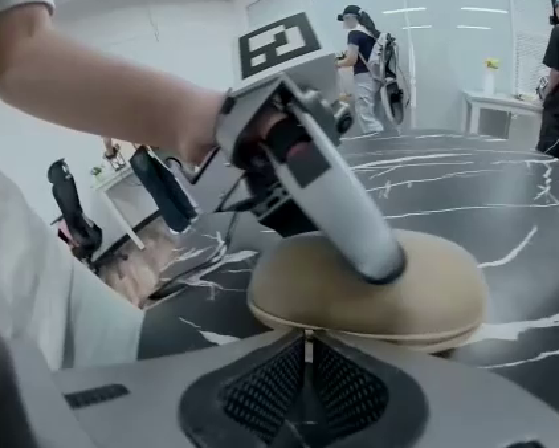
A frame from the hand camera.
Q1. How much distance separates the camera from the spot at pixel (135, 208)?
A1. 100.6 in from the camera.

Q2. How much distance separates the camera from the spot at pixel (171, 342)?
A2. 6.4 in from the camera.

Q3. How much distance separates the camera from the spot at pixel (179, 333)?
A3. 6.7 in from the camera.

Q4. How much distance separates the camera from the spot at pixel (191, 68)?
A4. 93.5 in from the camera.

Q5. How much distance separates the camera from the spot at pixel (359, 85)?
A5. 66.3 in from the camera.

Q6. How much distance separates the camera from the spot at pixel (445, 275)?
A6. 3.1 in from the camera.

